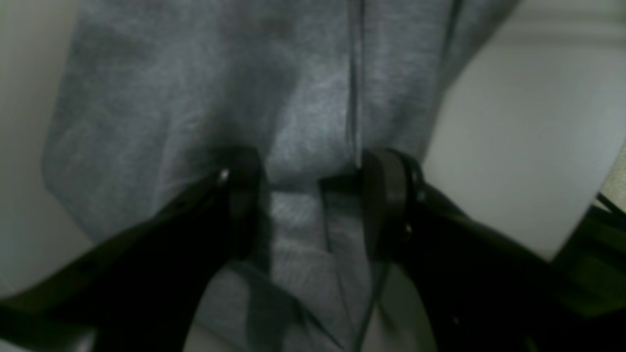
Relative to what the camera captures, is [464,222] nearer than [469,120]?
Yes

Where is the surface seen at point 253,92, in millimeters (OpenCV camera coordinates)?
(-26, -34, 105)

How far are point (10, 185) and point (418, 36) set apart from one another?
27.9 cm

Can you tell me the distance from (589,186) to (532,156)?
21 mm

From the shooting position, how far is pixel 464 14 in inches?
3.82

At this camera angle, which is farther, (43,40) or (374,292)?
(43,40)

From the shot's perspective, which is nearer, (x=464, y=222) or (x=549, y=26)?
(x=464, y=222)

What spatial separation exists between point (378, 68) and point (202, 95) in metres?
0.071

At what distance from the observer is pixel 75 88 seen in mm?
141

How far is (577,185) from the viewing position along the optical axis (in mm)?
95

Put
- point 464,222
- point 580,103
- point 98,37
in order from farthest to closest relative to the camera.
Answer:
1. point 98,37
2. point 580,103
3. point 464,222

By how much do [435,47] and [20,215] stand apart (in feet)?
0.926

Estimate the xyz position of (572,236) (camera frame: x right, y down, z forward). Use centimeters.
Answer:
(9.4, 2.1, 9.7)

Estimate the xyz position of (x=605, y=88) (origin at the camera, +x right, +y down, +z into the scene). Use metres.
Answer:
(0.101, -0.032, 0.091)

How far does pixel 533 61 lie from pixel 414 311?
0.108 metres

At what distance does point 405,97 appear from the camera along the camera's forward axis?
3.73 inches

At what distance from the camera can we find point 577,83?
93 mm

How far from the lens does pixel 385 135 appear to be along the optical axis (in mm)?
98

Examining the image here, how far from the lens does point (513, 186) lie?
3.98 inches

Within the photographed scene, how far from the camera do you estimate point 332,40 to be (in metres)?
0.099

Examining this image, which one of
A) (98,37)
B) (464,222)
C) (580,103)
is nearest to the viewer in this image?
(464,222)

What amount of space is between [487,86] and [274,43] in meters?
0.085

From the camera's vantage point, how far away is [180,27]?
0.121 meters
